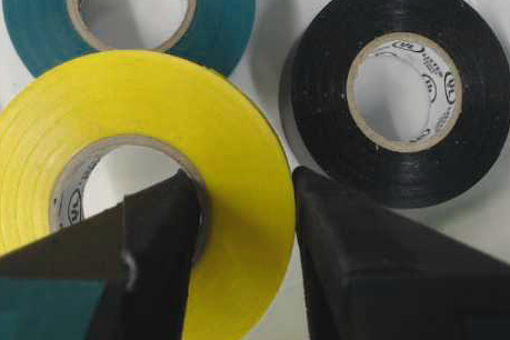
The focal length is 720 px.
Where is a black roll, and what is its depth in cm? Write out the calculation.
Location: (416, 21)
Endpoints: (301, 40), (503, 142)
Size in the image = √((503 - 301)² + (142 - 40)²) = 226 px
Actual size ≈ 7.0 cm
Depth = focal length · actual size / size in the image = 720 · 7.0 / 226 = 22.3 cm
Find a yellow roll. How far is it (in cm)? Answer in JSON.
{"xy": [101, 101], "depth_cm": 13.6}
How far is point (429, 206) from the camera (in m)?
0.219
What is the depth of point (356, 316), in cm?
8.7
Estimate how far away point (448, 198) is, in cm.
22.0
